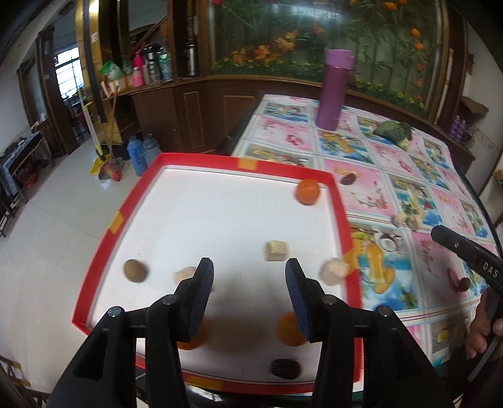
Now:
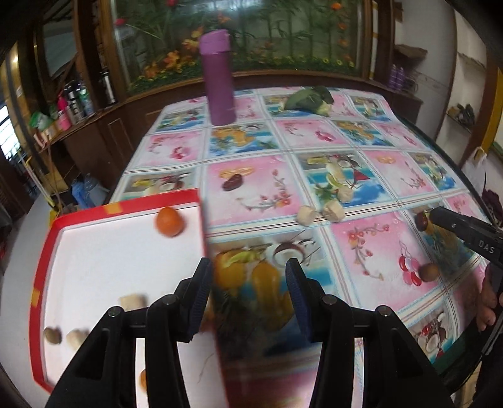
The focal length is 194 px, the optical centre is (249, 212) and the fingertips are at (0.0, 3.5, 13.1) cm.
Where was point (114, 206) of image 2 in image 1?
[250, 162]
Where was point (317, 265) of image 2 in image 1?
[404, 255]
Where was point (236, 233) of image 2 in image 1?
[353, 217]
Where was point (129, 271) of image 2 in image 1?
[264, 223]
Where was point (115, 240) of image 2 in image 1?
[244, 193]
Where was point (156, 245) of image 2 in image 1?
[291, 208]
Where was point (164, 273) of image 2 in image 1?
[300, 233]
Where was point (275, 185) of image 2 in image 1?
[376, 192]
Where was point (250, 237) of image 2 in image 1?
[364, 223]
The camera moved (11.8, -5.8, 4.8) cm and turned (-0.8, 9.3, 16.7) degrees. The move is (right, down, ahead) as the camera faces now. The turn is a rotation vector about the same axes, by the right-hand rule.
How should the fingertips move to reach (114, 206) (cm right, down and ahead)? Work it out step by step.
In image 1: (250, 162)
Lens distortion: too large to triangulate
Estimated depth ≈ 21.6 cm
Right of the camera ≈ -18.1 cm
Down from the camera ≈ -0.7 cm
Offset = (right, down, depth) − fingertips = (-18.1, -0.7, 21.6) − (0.0, 3.5, 13.1) = (-18.1, -4.2, 8.5) cm
Between the fingers? no
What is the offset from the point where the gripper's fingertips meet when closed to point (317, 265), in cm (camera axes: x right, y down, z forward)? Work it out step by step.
In image 1: (404, 255)
Lens distortion: too large to triangulate
Estimated depth ≈ 18.8 cm
Right of the camera ≈ 7.1 cm
Down from the camera ≈ 5.6 cm
Offset = (right, down, depth) − fingertips = (7.1, 5.6, 18.8) − (0.0, 3.5, 13.1) = (7.1, 2.1, 5.7) cm
Between the fingers? no
